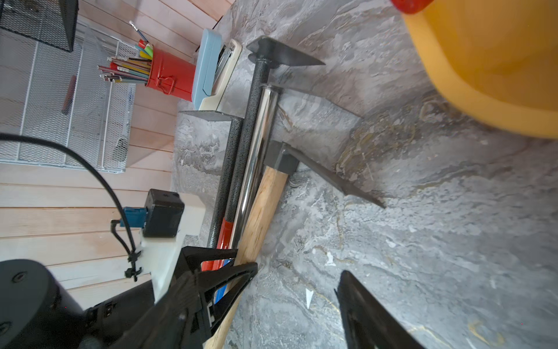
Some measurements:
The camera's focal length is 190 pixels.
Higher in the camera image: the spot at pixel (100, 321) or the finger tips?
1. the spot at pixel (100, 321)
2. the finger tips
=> 2. the finger tips
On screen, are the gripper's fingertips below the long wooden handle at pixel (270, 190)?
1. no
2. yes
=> 2. yes
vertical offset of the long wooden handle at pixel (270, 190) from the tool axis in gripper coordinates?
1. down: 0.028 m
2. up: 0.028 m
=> 1. down: 0.028 m
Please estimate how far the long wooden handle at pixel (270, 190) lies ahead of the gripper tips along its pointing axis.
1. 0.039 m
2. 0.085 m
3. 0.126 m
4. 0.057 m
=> 3. 0.126 m
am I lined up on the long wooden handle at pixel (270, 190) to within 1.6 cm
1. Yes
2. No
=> 2. No
